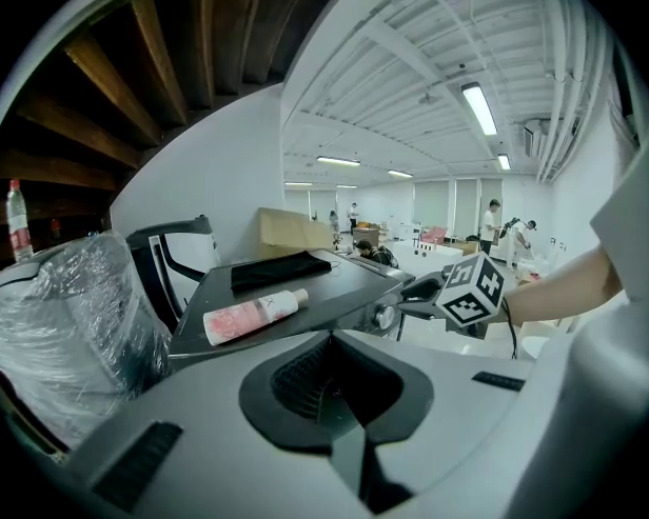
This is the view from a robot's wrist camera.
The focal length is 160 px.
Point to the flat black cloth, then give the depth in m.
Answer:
(280, 271), 0.55 metres
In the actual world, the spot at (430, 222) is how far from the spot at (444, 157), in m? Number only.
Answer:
2.55
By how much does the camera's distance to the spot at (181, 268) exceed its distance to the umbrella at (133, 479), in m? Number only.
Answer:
no umbrella visible
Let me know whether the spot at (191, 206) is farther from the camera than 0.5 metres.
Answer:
yes
